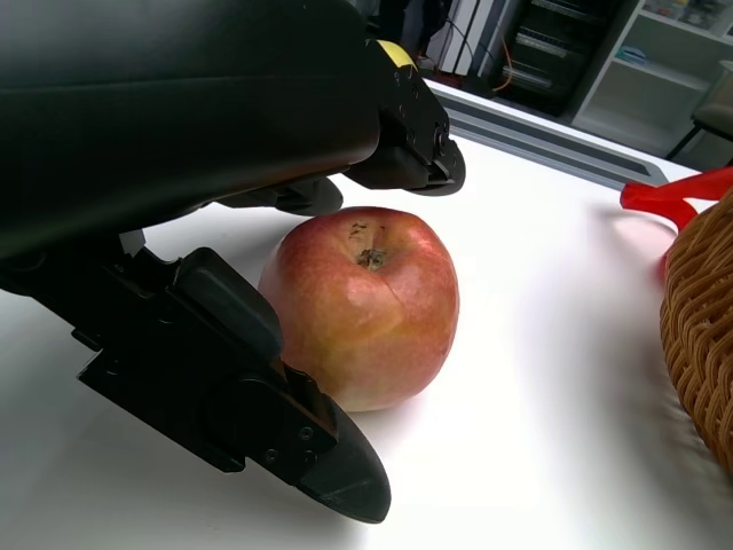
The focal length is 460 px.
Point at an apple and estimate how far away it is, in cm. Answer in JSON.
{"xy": [361, 303], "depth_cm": 12.7}
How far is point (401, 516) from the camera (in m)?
0.14
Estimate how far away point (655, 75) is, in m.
3.10
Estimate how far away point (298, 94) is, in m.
0.07
